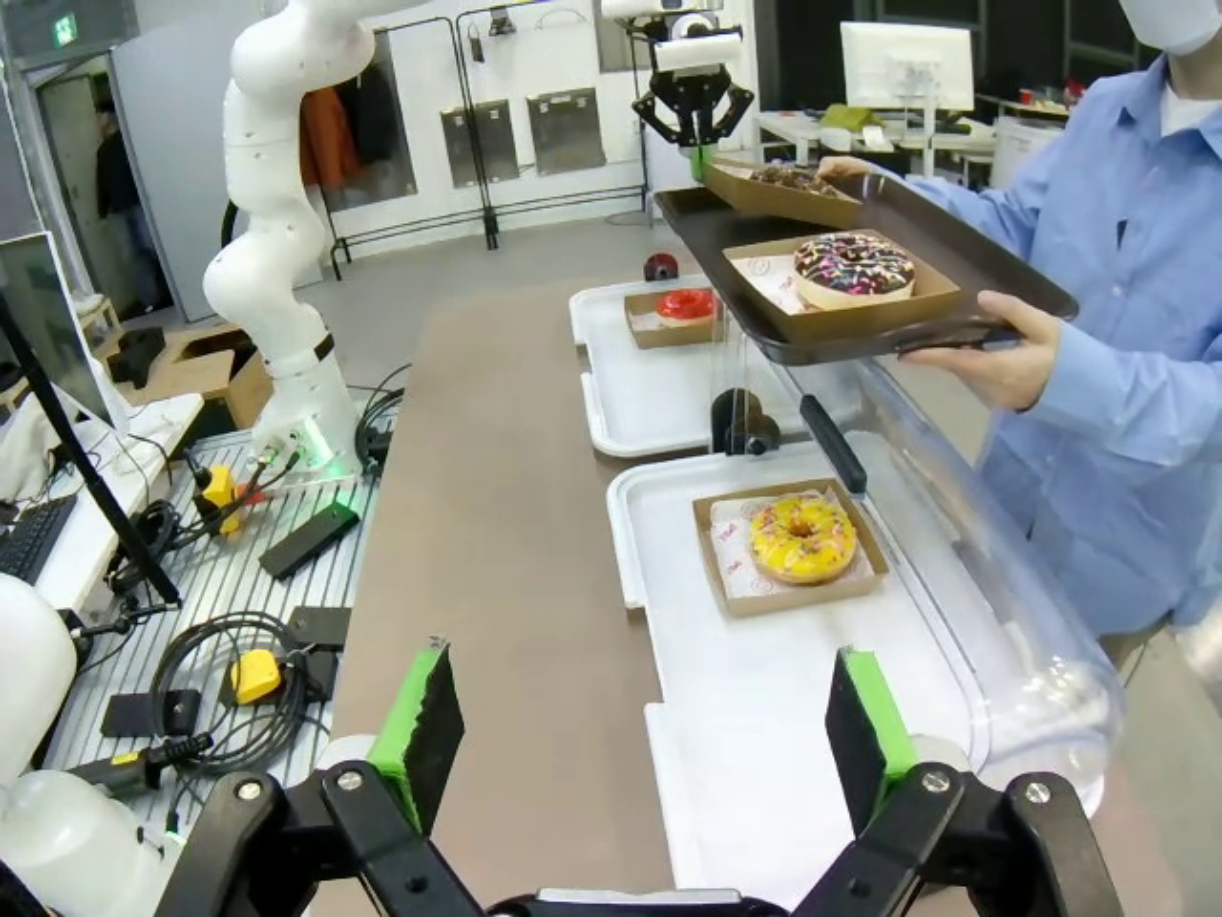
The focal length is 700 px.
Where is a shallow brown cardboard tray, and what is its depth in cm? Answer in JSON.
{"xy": [642, 304], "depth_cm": 102.9}
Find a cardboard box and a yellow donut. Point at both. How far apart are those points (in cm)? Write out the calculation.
Cardboard box: pixel (833, 591), depth ≈ 54.8 cm
Yellow donut: pixel (804, 539), depth ≈ 57.6 cm
Gap across the image ≈ 4.4 cm
Depth gap = 57.6 − 54.8 = 2.8 cm
Total distance = √(gap across the image² + depth gap²) = √(4.4² + 2.8²) = 5.2 cm
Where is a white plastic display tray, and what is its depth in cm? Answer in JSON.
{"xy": [646, 396], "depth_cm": 83.9}
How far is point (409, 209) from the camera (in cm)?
383.3
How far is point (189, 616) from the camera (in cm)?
82.9
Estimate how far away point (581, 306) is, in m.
1.042
